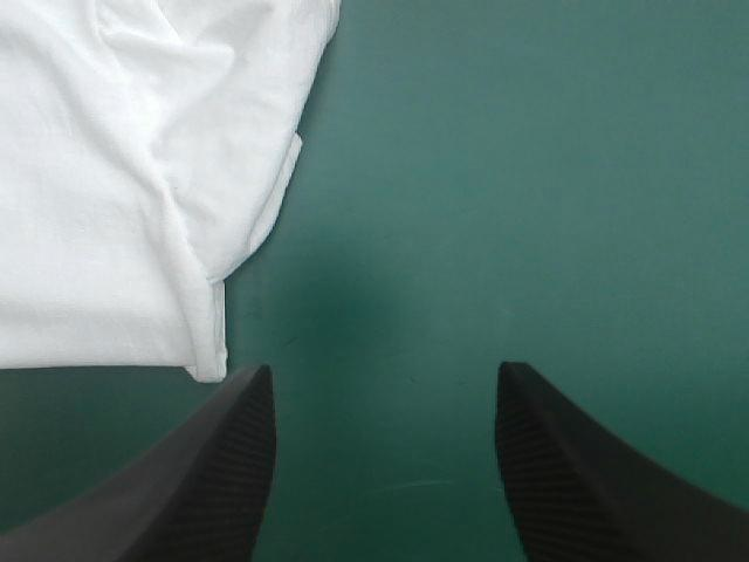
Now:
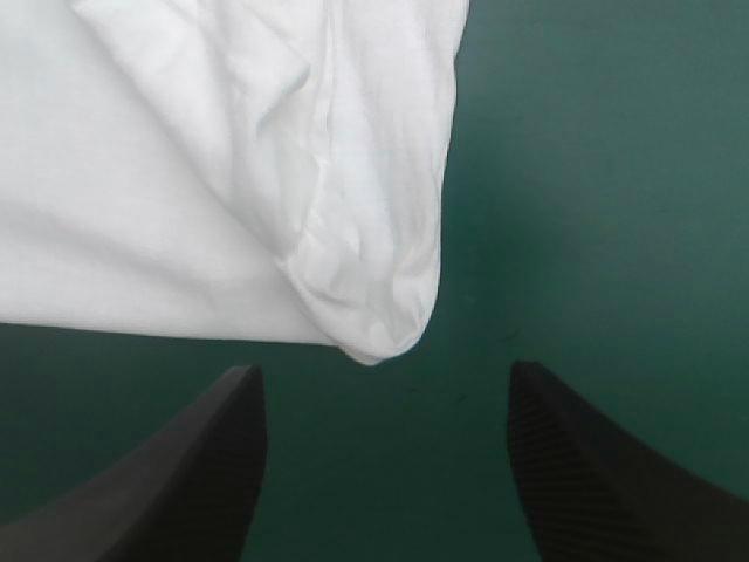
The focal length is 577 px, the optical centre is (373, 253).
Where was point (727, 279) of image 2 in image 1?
[435, 279]
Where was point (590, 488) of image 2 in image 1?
on the gripper
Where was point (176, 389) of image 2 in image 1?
out of view
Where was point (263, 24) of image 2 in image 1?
[74, 107]
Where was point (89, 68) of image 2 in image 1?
out of view
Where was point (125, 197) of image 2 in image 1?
out of view
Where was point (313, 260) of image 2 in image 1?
[120, 290]
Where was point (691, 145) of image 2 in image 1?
[398, 188]
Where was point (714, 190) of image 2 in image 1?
[418, 218]
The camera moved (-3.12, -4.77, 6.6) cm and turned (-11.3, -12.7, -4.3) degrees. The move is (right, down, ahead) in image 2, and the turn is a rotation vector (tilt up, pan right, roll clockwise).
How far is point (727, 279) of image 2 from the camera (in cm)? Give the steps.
Same point in image 1: (435, 279)
Lens distortion: small
With the camera's turn undone = (435, 279) rotated by (11.3, 12.7, 4.3) degrees = (574, 172)
Parallax in x = 574 − 727 = -153 px
Pixels from centre = 574 − 373 = 201 px
Depth = (focal length × move right − pixels from centre × move ahead) ÷ parallax = (577 × (-3.12) − 201 × 6.6) ÷ (-153) = (-1800.24 − 1326.6) ÷ (-153) = -3126.84 ÷ (-153) = 20.4 cm
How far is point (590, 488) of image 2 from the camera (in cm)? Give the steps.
Same point in image 1: it moves with the camera, so can't triangulate
Estimated depth ≈ 8.0 cm
